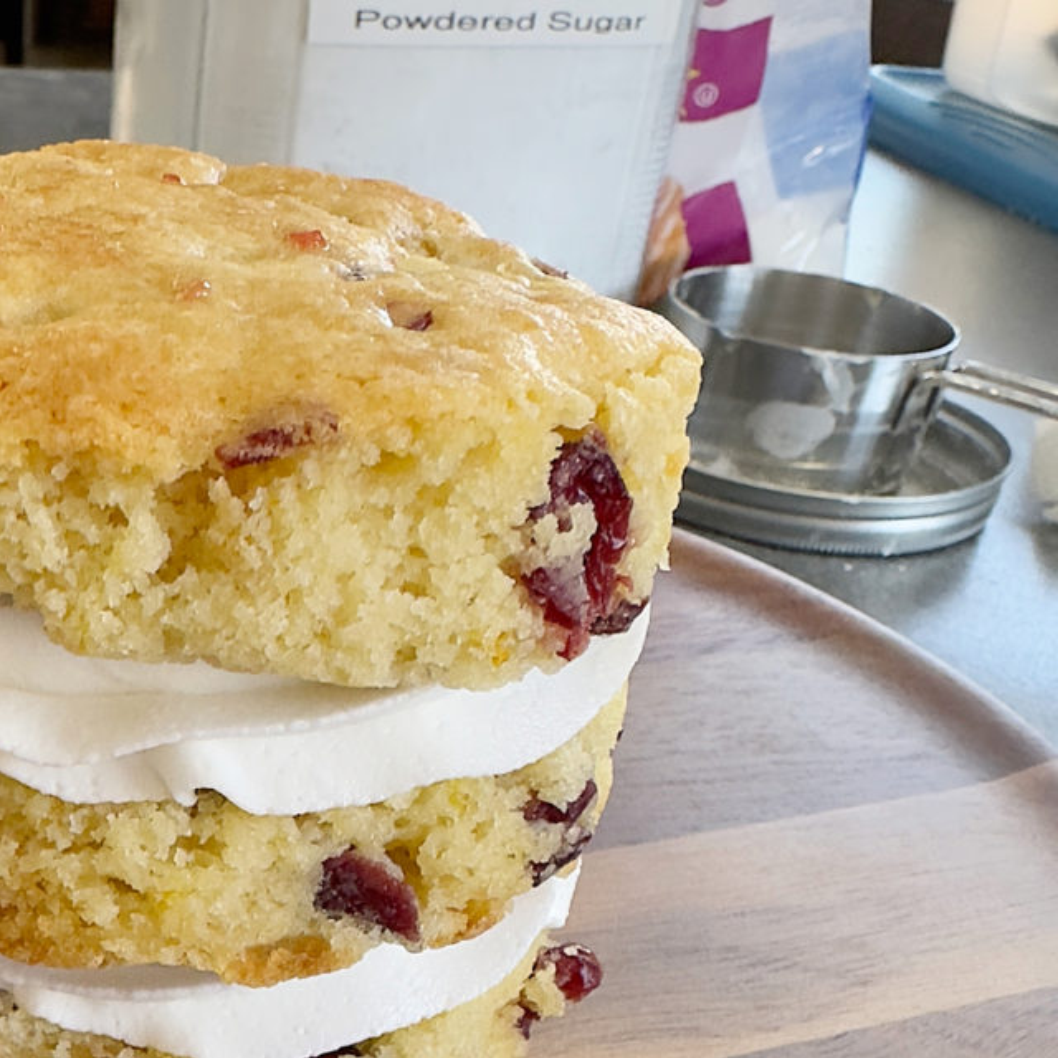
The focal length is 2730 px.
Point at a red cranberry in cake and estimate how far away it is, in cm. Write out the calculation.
Pixel: (602, 551)
Edges: (572, 657), (587, 430)
Span in the image = sqrt((587 - 572)^2 + (657 - 430)^2) = 227 px
True span: about 2.5 cm
Depth = focal length * true span / span in the image = 2730 * 2.5 / 227 = 30.1 cm
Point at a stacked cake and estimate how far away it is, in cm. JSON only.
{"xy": [162, 764], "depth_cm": 29.2}
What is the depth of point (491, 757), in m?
0.303
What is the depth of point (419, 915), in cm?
30.7
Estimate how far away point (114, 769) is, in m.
0.294
